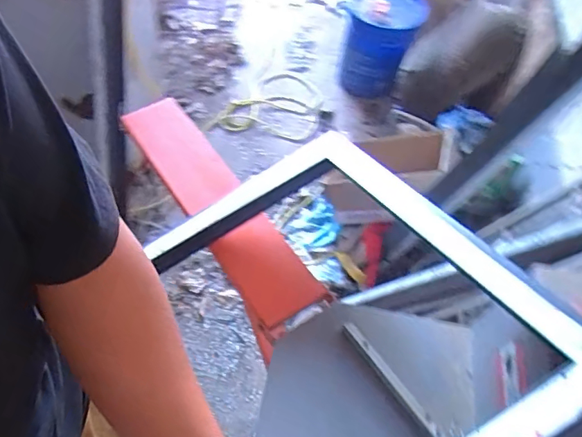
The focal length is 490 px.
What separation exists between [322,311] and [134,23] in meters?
1.509

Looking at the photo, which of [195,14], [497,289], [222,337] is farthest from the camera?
[195,14]

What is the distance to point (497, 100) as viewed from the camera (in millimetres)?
2019

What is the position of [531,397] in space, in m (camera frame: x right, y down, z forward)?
(0.224, 0.169, 0.494)

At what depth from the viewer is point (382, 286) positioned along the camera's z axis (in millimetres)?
1449

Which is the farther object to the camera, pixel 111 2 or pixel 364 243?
pixel 364 243

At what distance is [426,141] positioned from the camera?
5.654 ft

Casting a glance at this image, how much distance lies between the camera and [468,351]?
784 millimetres

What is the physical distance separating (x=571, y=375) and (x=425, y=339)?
0.997 ft

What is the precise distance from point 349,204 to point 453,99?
0.716 metres

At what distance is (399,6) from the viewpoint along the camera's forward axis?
2.097 metres

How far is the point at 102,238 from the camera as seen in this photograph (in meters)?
0.354

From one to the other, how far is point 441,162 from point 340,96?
0.840 meters

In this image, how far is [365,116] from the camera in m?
2.224

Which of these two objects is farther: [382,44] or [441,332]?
[382,44]

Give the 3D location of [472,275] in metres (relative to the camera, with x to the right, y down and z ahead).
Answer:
(0.210, 0.067, 0.608)

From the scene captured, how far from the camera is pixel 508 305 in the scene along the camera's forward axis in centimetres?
57.3

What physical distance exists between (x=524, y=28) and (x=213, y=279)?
4.775 feet

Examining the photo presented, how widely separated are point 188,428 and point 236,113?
1.916m

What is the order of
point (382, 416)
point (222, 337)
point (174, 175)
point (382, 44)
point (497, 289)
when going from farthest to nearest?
point (382, 44) → point (222, 337) → point (174, 175) → point (382, 416) → point (497, 289)

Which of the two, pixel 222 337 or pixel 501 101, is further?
pixel 501 101

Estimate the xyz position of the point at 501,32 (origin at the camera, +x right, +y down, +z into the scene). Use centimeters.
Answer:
(78.2, -70.1, 197.9)

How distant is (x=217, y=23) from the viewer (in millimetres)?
2520
